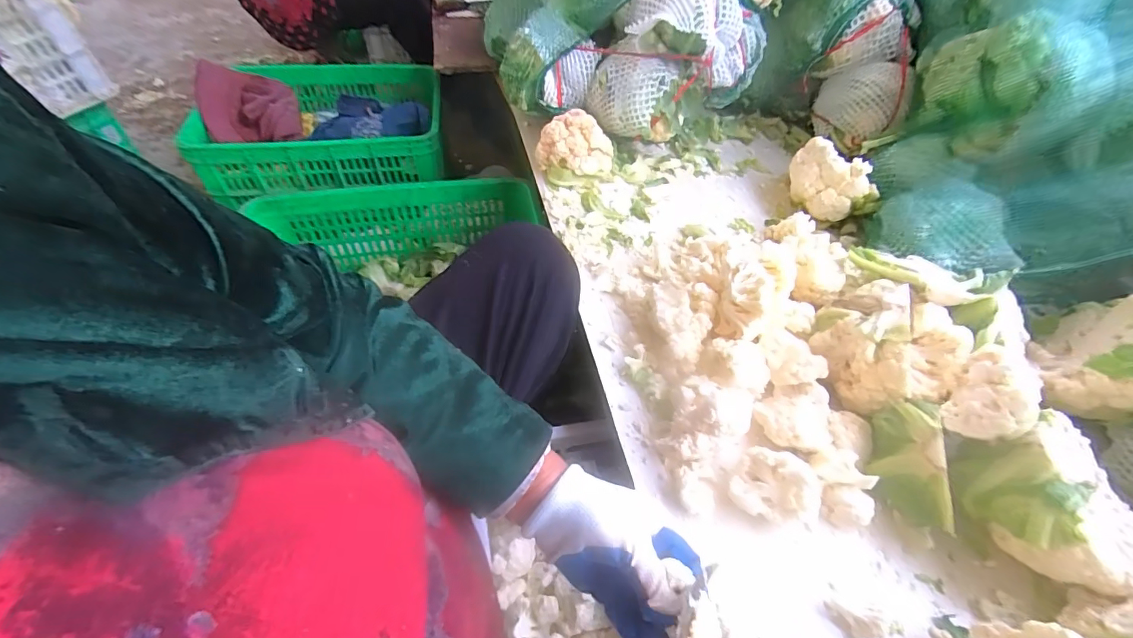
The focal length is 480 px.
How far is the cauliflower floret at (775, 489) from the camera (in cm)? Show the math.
Opposite edges: (727, 486), (823, 486)
Physical size ≈ 9.8 cm
Size in the image = 823 - 727 = 96 px
Distance from the camera = focal length × physical size / size in the image = 480 × 9.8 / 96 = 49.0 cm
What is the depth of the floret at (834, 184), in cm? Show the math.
Opposite edges: (789, 191), (878, 192)
Physical size ≈ 14.4 cm
Size in the image = √((878 - 789)² + (192 - 191)²) = 89 px
Distance from the camera = focal length × physical size / size in the image = 480 × 14.4 / 89 = 77.7 cm
